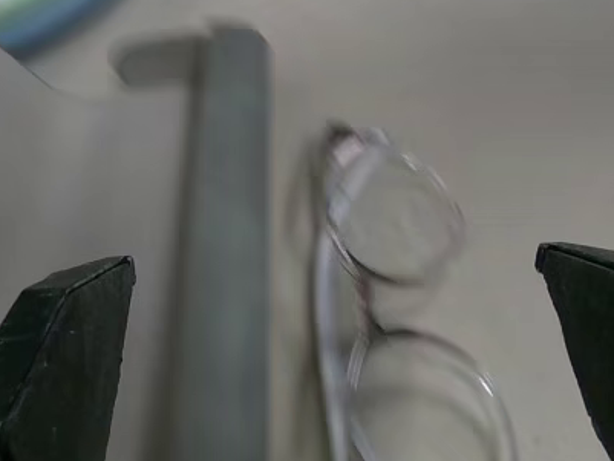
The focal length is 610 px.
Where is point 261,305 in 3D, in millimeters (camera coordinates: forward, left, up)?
(166, 13, -21)

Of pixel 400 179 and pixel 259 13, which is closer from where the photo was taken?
pixel 400 179

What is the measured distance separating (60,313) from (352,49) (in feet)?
0.58

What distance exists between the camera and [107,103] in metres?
0.23

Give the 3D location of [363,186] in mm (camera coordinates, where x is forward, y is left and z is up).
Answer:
(199, -18, 14)

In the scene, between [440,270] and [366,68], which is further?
[366,68]

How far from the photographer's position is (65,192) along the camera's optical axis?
0.701 feet

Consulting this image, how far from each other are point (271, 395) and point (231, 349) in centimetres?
2.5

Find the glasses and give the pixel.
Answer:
(401, 340)

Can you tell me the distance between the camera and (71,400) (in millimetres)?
73

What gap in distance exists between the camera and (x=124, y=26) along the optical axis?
24.6 centimetres

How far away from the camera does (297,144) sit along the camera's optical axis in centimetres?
20.9

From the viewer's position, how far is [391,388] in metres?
0.17

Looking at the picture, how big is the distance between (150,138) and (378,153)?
8.3cm

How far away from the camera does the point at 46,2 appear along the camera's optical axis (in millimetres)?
237

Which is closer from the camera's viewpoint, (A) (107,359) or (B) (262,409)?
(A) (107,359)

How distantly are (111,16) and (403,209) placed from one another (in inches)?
6.05

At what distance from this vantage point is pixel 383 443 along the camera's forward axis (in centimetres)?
16.7
